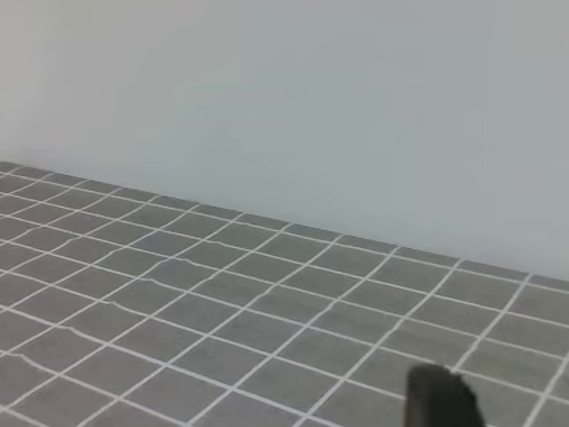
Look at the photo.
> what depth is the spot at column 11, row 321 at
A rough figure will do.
50 centimetres
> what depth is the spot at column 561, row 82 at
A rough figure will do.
49 centimetres
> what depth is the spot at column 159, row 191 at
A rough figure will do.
72 centimetres
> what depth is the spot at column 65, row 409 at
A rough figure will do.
41 centimetres
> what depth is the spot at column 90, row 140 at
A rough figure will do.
75 centimetres
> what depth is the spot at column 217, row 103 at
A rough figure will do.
64 centimetres
